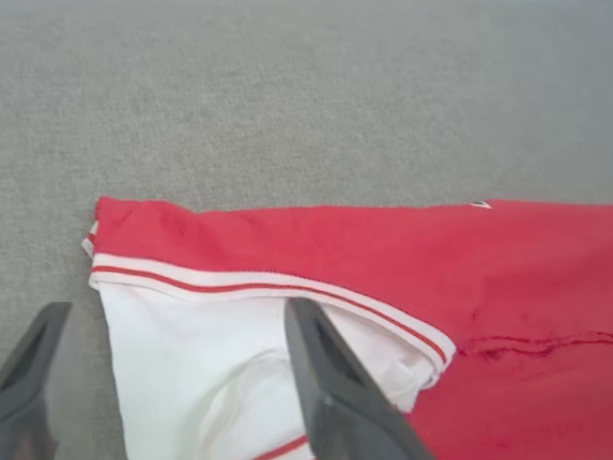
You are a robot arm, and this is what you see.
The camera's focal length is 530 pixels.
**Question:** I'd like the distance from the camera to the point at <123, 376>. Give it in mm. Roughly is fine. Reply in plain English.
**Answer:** The range from the camera to the point at <123, 376> is 206 mm.

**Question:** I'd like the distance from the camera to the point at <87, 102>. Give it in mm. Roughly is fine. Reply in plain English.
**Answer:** The range from the camera to the point at <87, 102> is 309 mm.

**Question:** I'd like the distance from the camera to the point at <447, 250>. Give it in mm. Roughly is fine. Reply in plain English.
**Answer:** The range from the camera to the point at <447, 250> is 296 mm.

